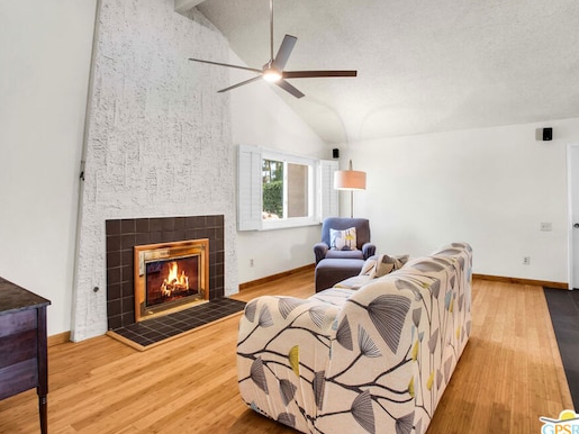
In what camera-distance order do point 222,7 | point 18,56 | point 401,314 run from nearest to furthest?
point 401,314
point 18,56
point 222,7

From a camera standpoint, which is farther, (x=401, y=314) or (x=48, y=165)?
(x=48, y=165)

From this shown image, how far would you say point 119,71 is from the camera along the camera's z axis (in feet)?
10.2

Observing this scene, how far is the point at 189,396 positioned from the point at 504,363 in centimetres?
235

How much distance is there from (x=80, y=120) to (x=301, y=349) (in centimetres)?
278

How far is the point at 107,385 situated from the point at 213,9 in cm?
394

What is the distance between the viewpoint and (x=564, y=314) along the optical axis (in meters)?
3.71

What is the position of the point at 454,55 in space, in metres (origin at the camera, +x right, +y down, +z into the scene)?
(1.89, -1.85, 3.79)

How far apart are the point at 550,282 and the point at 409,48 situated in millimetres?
3764

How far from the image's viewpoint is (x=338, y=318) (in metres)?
1.58

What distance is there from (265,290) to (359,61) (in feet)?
10.7

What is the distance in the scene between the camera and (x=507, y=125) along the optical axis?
4.88 meters

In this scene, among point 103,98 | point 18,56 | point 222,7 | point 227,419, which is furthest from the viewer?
point 222,7

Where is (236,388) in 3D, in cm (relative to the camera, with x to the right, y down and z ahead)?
(-36, 115, 225)

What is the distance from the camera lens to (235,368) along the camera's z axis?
8.28ft

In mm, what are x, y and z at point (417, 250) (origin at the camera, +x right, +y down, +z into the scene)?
(2160, 555, 5655)

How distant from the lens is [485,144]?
16.5 ft

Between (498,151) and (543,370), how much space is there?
3448 mm

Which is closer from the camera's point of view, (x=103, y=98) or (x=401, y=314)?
(x=401, y=314)

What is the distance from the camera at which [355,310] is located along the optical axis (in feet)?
5.00

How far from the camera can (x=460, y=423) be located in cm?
192

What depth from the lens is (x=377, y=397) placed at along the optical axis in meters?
1.50
